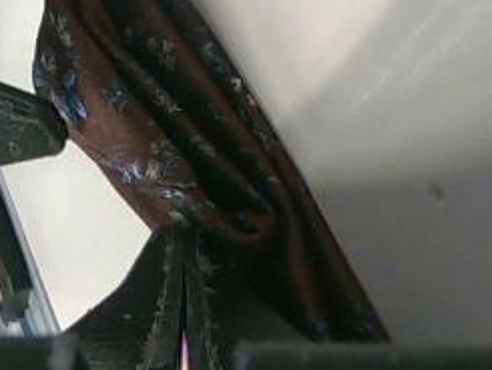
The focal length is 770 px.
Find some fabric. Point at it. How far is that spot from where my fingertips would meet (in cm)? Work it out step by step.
Where the fingertips would meet: at (182, 214), depth ≈ 14.9 cm
Fabric: at (153, 101), depth ≈ 14.3 cm
Ahead = object depth - fingertip depth = 14.3 - 14.9 = -0.6 cm
Right of the fingertips ≈ -0.5 cm
Down from the fingertips ≈ -2.2 cm
Distance = √(ahead² + right² + down²) = √((-0.6)² + (-0.5)² + (-2.2)²) = 2.3 cm
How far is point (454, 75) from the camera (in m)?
0.102
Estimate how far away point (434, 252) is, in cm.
11.3
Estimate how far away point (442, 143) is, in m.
0.107
